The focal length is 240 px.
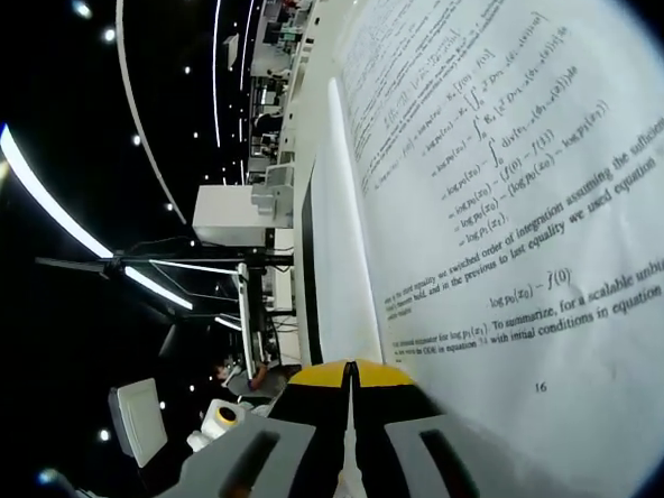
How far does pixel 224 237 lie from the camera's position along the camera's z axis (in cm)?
441.4

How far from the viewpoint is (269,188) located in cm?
342.6

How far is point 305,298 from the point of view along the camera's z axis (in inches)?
15.47

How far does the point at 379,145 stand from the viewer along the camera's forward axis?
0.345 feet

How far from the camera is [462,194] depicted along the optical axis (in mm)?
56

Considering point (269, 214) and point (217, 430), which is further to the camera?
point (269, 214)

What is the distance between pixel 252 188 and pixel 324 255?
3.82 m

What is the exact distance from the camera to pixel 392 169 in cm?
9.5

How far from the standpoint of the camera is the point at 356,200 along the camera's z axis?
0.14 meters

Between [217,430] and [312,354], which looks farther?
[312,354]

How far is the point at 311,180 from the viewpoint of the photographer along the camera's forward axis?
360 mm

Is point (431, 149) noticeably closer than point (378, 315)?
Yes

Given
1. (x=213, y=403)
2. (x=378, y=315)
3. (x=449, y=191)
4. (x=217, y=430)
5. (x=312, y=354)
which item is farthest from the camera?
(x=312, y=354)

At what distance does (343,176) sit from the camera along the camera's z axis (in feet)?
0.51

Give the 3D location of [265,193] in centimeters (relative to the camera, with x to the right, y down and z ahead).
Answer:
(-106.5, -88.6, 359.8)

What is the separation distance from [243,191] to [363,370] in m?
4.72

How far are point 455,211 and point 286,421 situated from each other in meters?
0.08

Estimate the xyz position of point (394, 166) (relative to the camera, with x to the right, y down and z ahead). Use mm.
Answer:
(26, -35, 93)

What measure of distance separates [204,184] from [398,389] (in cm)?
539.5

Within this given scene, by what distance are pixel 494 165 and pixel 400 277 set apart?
55 mm

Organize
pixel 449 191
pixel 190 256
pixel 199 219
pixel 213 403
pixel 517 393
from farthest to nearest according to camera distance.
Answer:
pixel 199 219
pixel 190 256
pixel 213 403
pixel 449 191
pixel 517 393

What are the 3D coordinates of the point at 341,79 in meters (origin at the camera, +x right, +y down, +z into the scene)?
(0.006, -0.152, 0.172)
